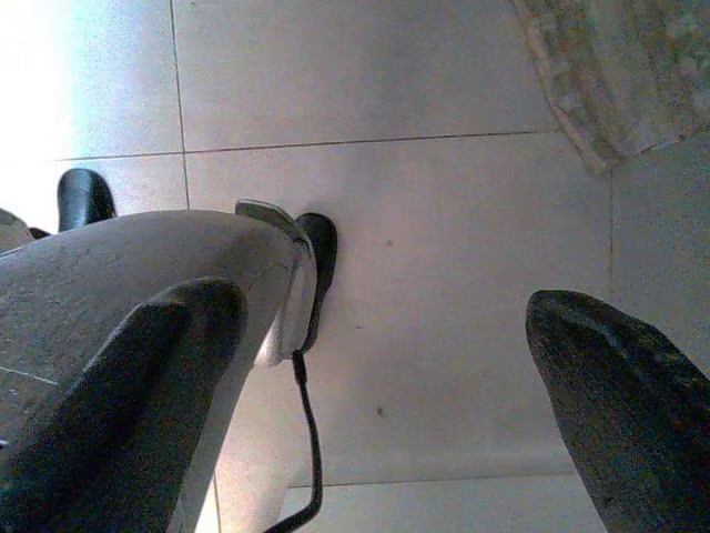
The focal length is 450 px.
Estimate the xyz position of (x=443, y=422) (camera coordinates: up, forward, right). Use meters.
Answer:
(-0.231, 0.645, 0.126)

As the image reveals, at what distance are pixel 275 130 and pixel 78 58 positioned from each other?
0.880ft

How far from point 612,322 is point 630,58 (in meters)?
0.641

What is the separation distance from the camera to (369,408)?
0.646m

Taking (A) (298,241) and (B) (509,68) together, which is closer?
(A) (298,241)

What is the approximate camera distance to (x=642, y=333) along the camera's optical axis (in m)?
0.070

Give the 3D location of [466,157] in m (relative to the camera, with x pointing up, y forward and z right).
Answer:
(0.138, 0.593, 0.146)

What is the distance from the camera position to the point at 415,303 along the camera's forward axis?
62.4 centimetres

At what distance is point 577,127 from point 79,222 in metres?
0.666

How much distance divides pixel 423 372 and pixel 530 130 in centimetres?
35.9

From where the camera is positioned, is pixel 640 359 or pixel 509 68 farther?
pixel 509 68

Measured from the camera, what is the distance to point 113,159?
591 millimetres

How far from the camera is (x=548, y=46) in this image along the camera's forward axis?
0.576 meters

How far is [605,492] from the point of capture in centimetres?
7.6

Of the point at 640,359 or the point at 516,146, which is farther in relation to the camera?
the point at 516,146

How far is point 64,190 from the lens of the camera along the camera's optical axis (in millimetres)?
594

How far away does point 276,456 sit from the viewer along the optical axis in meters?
0.655

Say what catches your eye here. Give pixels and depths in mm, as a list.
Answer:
- tiled floor (444, 101): 583 mm
